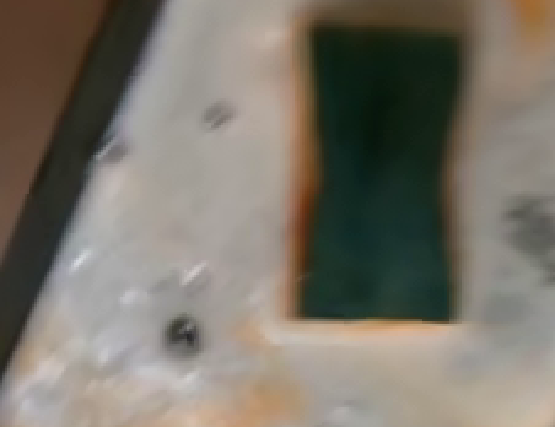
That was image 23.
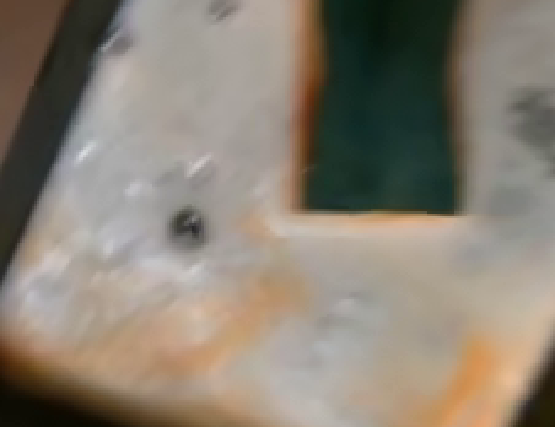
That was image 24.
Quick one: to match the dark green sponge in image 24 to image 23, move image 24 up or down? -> down
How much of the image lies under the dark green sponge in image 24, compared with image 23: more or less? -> more
